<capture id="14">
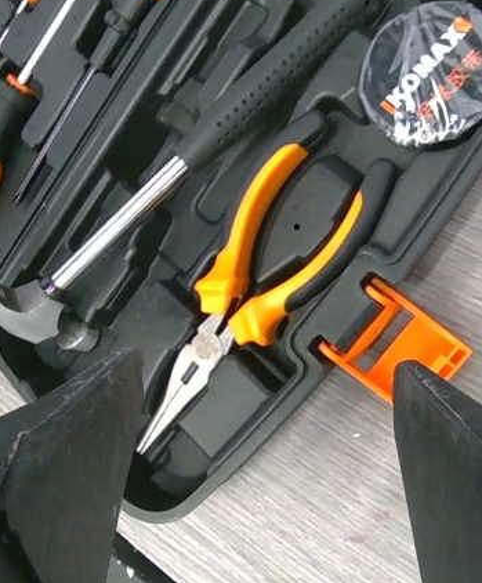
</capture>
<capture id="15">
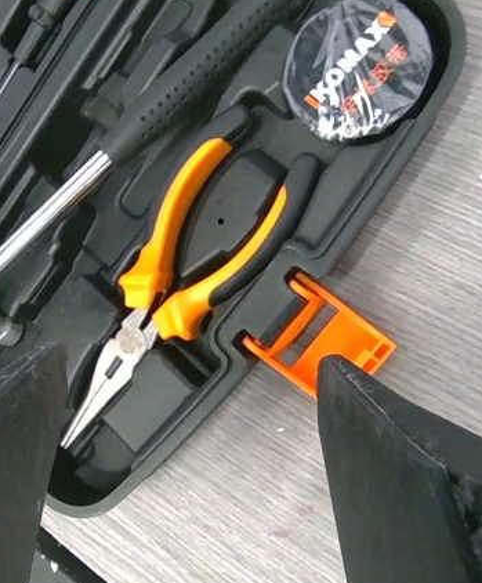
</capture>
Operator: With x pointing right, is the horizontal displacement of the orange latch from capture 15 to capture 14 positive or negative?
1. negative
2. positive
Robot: 2
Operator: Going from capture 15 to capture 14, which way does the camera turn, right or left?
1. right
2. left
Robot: 2
